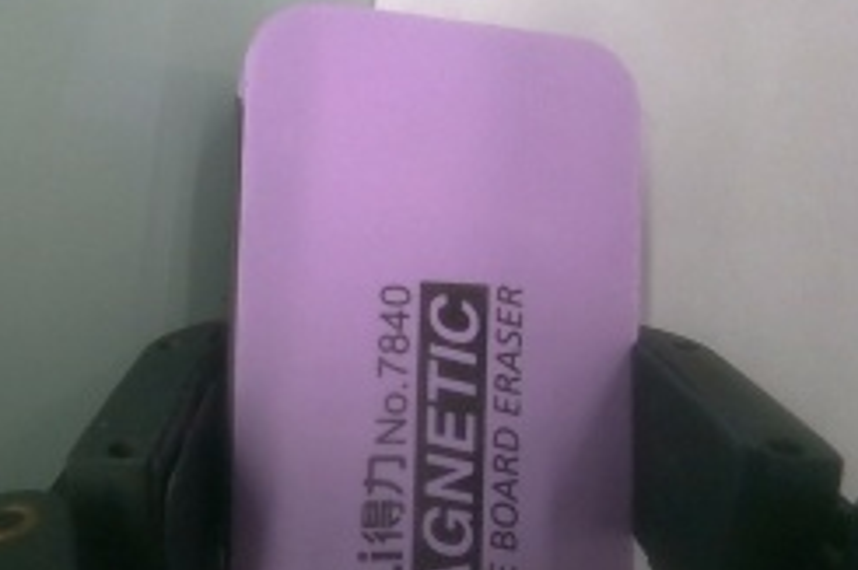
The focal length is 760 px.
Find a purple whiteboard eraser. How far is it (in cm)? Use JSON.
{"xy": [436, 323], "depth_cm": 8.1}
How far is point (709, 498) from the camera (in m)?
0.069
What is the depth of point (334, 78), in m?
0.080
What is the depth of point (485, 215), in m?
0.082
